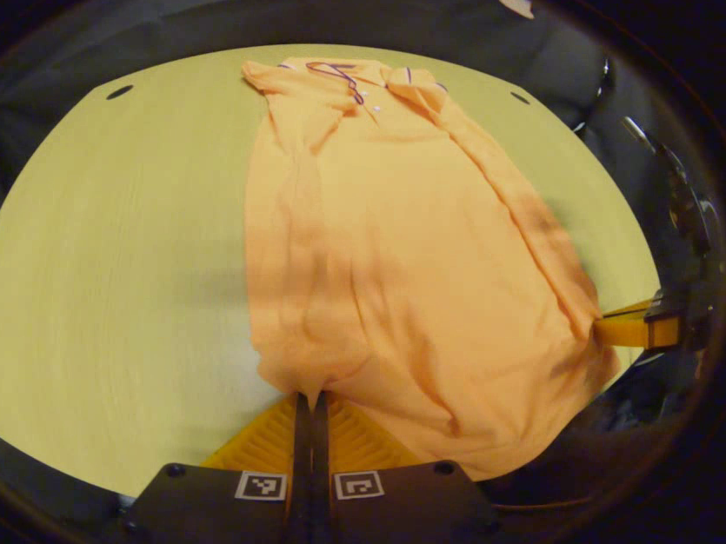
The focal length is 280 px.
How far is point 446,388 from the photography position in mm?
158

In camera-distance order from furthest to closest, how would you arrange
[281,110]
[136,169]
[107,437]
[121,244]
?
1. [281,110]
2. [136,169]
3. [121,244]
4. [107,437]

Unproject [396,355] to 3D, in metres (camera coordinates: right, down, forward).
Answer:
(0.022, 0.059, 0.167)

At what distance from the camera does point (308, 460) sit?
79 millimetres

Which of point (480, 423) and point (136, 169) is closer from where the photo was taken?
point (480, 423)

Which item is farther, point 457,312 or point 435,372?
point 457,312

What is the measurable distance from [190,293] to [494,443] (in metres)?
0.246

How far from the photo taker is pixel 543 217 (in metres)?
0.248

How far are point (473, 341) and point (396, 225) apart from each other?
0.112 m

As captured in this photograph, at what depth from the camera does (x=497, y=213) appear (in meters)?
0.238

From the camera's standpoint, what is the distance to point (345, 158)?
0.232 meters

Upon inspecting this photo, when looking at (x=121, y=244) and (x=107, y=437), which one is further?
(x=121, y=244)

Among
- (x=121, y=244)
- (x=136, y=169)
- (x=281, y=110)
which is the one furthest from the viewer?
(x=281, y=110)

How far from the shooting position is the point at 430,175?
0.242 m

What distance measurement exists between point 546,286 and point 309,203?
221 millimetres

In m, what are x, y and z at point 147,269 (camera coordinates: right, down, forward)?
(-0.157, -0.003, 0.160)

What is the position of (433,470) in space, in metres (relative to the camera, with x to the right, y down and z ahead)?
(0.027, 0.071, 0.066)

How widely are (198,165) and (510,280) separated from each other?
298 millimetres

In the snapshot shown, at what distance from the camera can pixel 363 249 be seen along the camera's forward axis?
19.5 cm

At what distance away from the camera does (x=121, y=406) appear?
114 mm

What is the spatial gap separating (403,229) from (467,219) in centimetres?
6.4

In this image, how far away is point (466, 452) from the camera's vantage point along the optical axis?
142mm

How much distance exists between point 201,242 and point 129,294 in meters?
0.073
